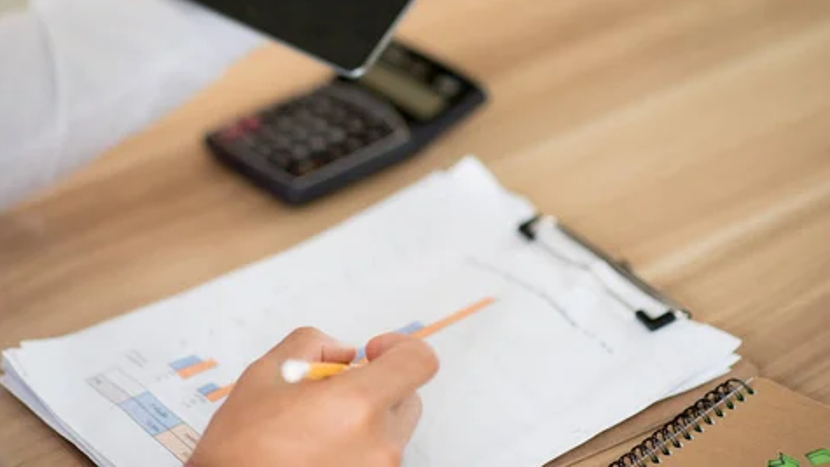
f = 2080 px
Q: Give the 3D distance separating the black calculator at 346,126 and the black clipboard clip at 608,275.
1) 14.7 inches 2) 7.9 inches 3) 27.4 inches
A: 2)
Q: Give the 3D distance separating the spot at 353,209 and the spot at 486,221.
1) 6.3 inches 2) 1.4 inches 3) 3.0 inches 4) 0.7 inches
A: 3)
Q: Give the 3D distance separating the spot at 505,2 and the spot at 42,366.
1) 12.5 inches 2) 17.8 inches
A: 2)
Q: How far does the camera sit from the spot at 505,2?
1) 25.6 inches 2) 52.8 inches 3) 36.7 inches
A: 2)
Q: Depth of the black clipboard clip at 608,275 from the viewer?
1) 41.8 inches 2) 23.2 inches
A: 1)
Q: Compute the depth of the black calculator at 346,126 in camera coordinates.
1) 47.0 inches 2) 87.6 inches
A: 1)
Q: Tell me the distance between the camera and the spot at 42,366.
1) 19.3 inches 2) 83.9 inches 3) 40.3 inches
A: 3)
